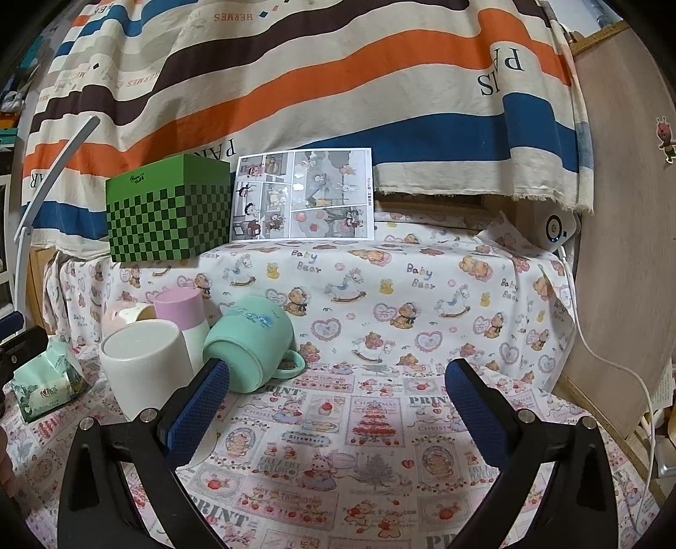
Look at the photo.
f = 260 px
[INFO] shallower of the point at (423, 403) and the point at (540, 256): the point at (423, 403)
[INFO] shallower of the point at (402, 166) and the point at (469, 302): the point at (469, 302)
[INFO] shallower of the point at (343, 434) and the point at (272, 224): the point at (343, 434)
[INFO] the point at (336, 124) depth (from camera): 37.2 centimetres
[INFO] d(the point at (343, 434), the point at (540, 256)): 34.9 centimetres
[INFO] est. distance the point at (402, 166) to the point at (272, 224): 21.3 centimetres
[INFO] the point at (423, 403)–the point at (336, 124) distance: 42.2 centimetres
